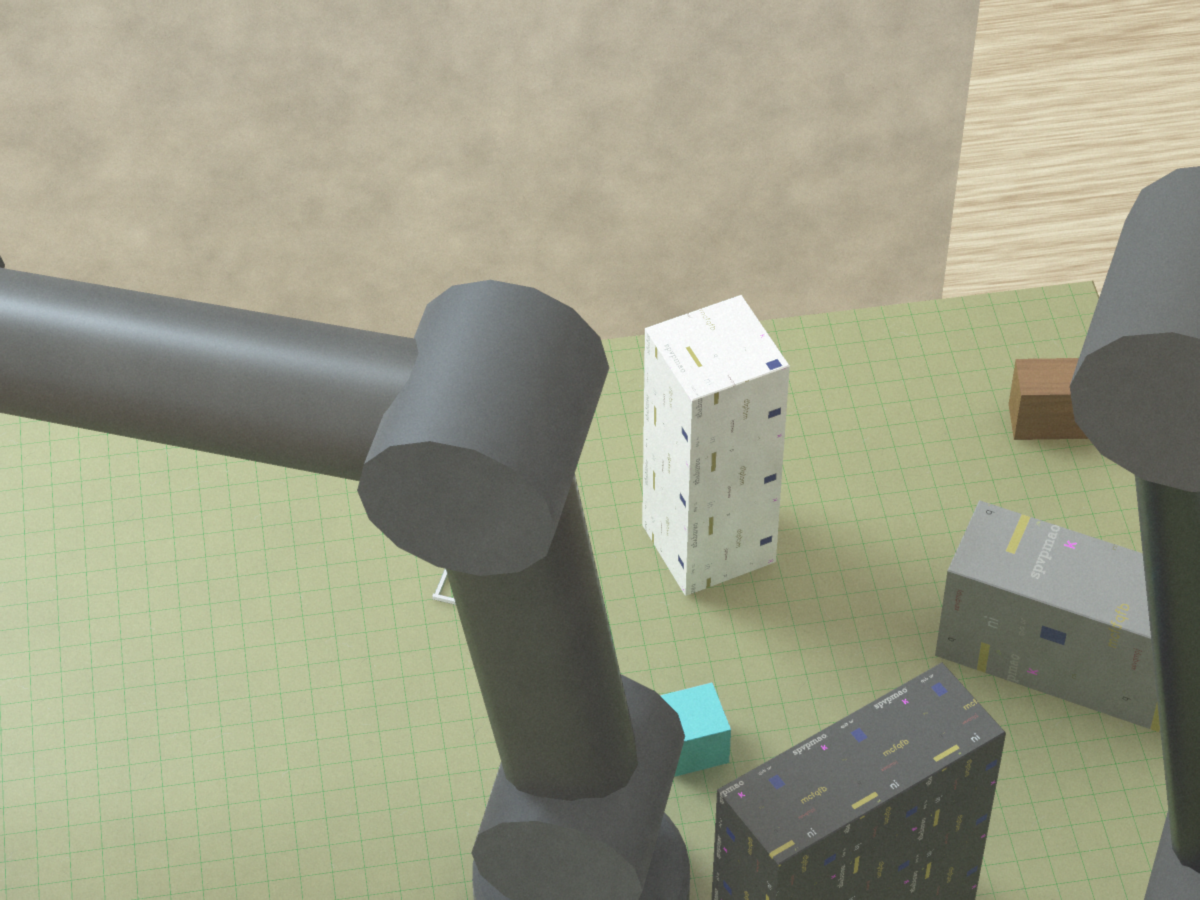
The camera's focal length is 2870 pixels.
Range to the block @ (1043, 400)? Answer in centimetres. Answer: 195
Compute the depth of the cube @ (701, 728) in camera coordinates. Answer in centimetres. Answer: 178
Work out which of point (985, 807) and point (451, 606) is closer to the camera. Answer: point (985, 807)
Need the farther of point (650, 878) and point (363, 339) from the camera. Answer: point (650, 878)
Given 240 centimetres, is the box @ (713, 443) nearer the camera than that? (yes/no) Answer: yes
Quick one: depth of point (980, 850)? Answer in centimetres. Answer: 167
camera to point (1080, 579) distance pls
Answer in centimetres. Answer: 179
